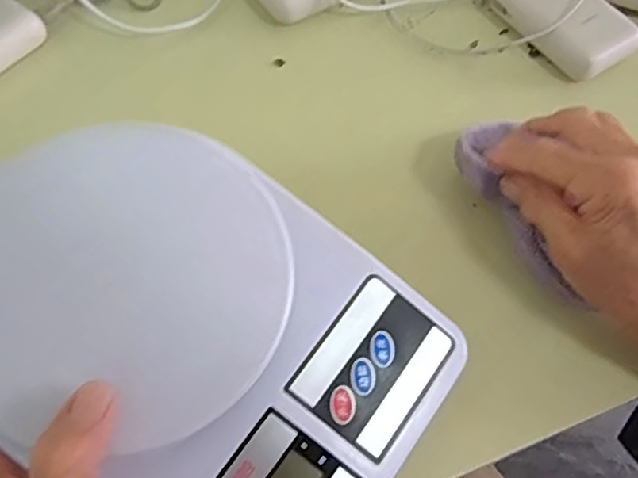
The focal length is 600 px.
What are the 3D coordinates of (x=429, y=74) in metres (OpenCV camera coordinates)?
(0.083, -0.122, 0.435)

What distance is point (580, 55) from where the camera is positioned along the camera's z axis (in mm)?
403

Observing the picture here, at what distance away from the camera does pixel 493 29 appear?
1.464 ft

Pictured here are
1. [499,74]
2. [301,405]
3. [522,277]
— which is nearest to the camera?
[301,405]

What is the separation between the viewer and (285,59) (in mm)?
438

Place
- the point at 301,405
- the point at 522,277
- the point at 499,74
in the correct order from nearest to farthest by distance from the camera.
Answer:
the point at 301,405
the point at 522,277
the point at 499,74

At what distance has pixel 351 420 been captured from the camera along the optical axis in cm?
27.4

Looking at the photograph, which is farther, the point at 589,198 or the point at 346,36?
the point at 346,36

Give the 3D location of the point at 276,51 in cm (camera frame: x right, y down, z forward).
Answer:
(-2.9, -13.7, 44.0)

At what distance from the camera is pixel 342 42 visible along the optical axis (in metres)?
0.44

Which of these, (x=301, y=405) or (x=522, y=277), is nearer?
(x=301, y=405)

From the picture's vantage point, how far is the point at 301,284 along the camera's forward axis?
281 mm

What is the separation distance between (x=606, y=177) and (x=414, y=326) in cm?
11.5

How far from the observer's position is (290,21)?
448 mm

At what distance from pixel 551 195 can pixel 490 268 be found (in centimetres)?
6.1

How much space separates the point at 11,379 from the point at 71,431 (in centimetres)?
3.7

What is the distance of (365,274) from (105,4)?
0.31 m

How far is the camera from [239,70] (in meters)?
0.44

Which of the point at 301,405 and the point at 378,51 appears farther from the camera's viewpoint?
the point at 378,51

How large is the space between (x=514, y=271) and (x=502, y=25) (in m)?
0.21

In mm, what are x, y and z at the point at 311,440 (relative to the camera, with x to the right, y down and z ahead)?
(-2, 88, 268)

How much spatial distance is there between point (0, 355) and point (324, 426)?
13.3 cm

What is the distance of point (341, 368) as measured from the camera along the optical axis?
27.7cm
